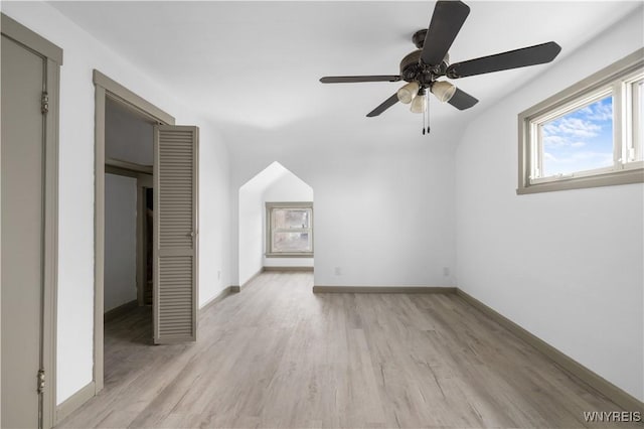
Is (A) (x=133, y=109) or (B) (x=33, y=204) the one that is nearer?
(B) (x=33, y=204)

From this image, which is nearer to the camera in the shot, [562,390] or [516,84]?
[562,390]

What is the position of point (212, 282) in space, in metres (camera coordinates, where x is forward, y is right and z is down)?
(4.21, -1.50, 0.93)

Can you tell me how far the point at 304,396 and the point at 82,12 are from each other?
2794 millimetres

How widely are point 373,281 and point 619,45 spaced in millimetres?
3762

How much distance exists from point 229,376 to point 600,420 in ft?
7.88

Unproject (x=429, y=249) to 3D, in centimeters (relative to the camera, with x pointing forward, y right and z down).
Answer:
(483, 169, 55)

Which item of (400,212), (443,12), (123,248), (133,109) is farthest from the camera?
(400,212)

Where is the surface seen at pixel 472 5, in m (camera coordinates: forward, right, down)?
(1.81, 0.89, -1.23)

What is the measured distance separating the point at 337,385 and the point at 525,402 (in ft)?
4.01

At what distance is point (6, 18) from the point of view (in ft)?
5.04

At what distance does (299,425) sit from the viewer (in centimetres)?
178

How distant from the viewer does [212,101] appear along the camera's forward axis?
3301 mm

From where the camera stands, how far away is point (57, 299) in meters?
1.83

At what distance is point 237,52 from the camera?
2.31 metres

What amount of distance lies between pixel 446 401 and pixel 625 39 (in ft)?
8.59

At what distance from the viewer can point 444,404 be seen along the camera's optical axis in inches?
77.3

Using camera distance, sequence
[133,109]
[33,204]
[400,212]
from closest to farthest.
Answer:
[33,204] → [133,109] → [400,212]

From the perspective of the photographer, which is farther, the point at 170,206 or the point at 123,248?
the point at 123,248

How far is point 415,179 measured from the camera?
484 centimetres

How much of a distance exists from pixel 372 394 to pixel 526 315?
1.88 m

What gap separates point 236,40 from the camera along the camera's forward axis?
215cm

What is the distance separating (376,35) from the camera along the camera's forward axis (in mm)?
2082
